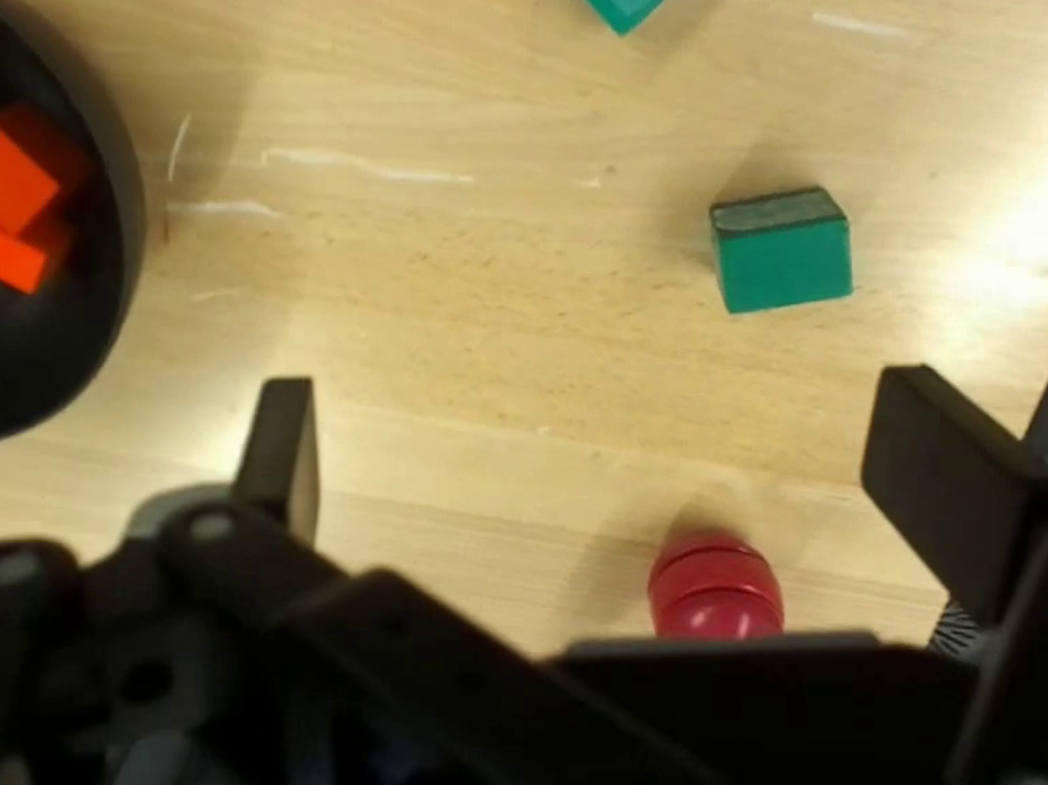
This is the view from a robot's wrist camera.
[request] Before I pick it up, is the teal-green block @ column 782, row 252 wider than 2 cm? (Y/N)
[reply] Y
